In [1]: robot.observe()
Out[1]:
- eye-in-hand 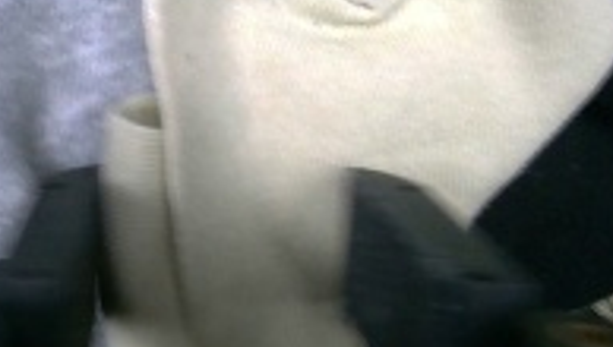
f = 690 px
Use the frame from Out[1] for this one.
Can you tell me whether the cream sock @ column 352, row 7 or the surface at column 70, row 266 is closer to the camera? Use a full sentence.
Comparing the cream sock @ column 352, row 7 with the surface at column 70, row 266, the nearer to the camera is the surface at column 70, row 266.

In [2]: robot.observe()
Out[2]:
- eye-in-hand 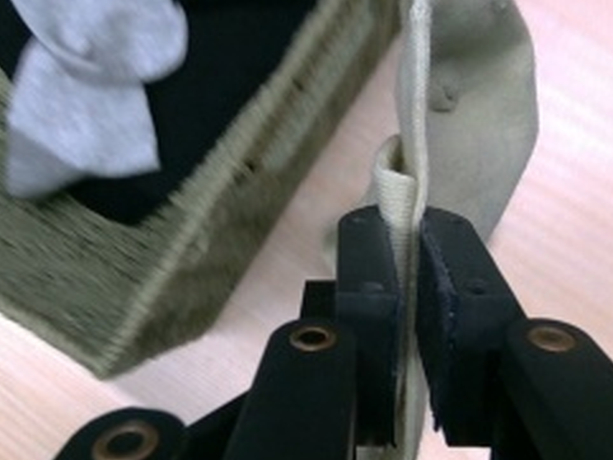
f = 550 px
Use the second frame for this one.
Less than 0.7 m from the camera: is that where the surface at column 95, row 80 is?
Yes

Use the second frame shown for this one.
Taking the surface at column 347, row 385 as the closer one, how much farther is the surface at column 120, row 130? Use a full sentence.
From the viewpoint, the surface at column 120, row 130 is farther than the surface at column 347, row 385 by approximately 0.229 m.

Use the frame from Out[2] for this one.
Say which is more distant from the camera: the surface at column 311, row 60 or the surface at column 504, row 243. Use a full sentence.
Comparing the surface at column 311, row 60 with the surface at column 504, row 243, the object at greater depth is the surface at column 504, row 243.

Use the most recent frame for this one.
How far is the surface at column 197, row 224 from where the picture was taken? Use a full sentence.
The surface at column 197, row 224 is at a depth of 0.184 m.

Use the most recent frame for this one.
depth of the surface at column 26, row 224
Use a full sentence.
The surface at column 26, row 224 has a depth from the camera of 0.295 m.

